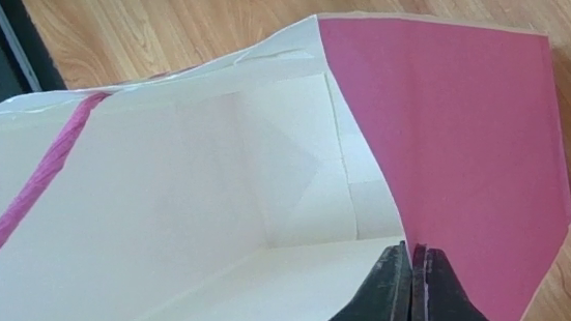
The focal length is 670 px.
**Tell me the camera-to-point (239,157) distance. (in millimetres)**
Depth: 422mm.

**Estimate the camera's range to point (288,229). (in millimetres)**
Roughly 426mm.

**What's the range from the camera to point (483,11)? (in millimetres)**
Looks like 394mm.

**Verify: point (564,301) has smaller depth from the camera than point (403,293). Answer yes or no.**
no

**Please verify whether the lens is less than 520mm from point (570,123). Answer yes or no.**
yes

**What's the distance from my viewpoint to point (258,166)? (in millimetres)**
Roughly 425mm from the viewpoint.

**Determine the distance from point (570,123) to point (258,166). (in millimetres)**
approx 190mm

